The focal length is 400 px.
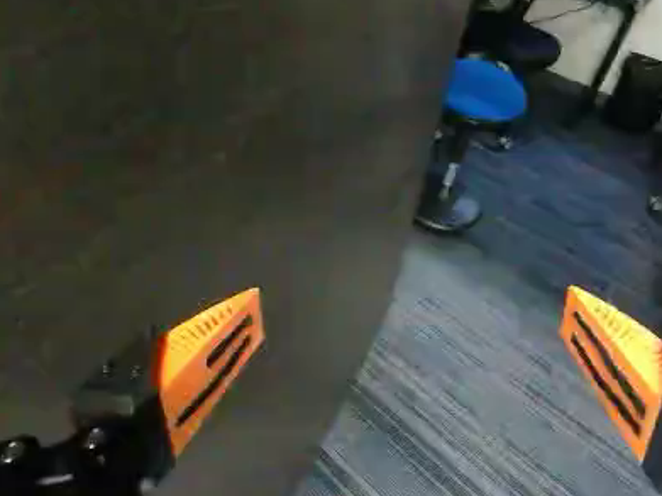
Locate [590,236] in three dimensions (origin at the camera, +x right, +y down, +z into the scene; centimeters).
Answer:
(106.6, -4.3, 152.6)

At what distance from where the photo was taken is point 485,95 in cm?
114.1

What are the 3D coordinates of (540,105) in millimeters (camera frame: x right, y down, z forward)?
(1331, -906, 2331)

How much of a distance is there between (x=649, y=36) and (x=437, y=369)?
8.052 ft

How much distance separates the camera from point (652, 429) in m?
0.110

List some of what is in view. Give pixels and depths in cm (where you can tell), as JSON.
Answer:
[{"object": "black bin", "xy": [645, 95], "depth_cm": 202.6}, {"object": "door", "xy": [136, 88]}, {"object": "blue stool", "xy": [485, 92], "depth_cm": 114.9}]

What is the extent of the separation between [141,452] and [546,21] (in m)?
3.171

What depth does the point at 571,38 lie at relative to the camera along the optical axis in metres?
2.350

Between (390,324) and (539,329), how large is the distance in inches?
18.88

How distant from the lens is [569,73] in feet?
8.118

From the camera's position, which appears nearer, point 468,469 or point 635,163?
point 468,469

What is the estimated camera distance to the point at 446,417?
1.046 meters

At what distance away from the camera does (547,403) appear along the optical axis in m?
1.069

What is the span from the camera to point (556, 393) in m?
1.088

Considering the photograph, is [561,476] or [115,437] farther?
[561,476]

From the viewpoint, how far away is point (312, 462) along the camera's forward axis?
0.970 metres

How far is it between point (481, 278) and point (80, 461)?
1.370m

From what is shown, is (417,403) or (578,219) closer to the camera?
(417,403)
